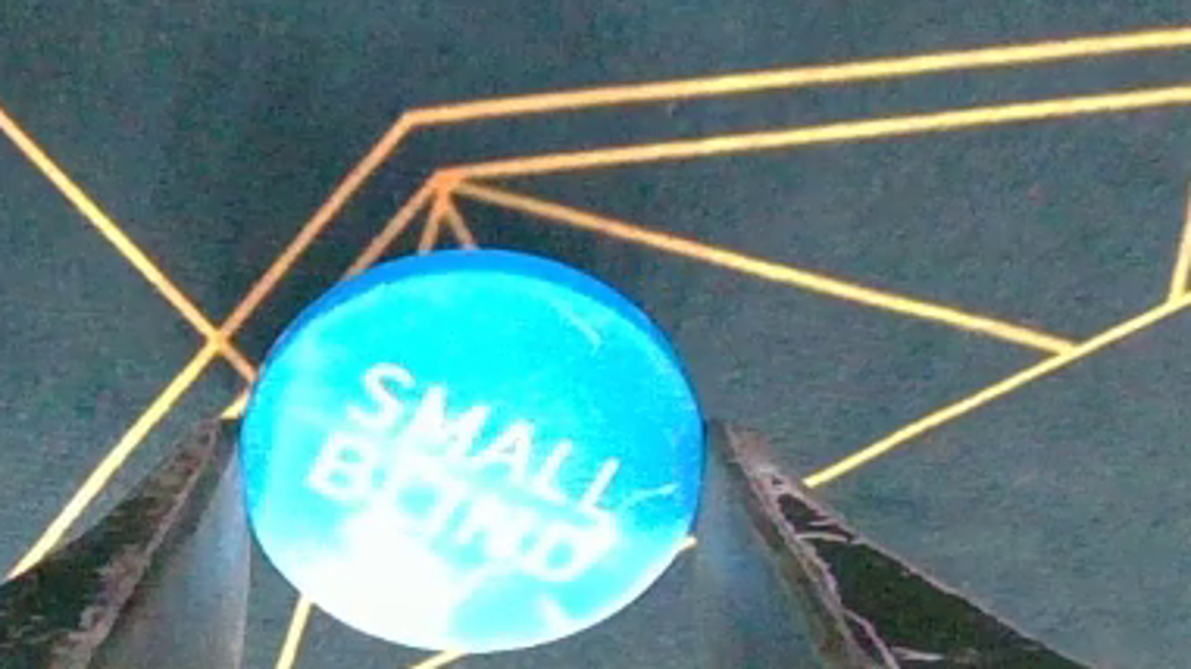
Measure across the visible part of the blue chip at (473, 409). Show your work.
Real size ≈ 4.5 cm
Opposite edges: (473, 251), (473, 651)
Size in the image = 651 - 251 = 400 px
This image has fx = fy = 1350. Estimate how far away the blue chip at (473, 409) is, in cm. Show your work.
Depth = focal length * real size / size in the image = 1350 * 4.5 / 400 = 15.2 cm
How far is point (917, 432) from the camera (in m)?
0.173
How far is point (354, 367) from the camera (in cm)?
13.9
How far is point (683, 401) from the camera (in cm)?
14.4
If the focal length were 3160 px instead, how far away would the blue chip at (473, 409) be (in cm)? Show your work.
Depth = focal length * real size / size in the image = 3160 * 4.5 / 400 = 35.5 cm
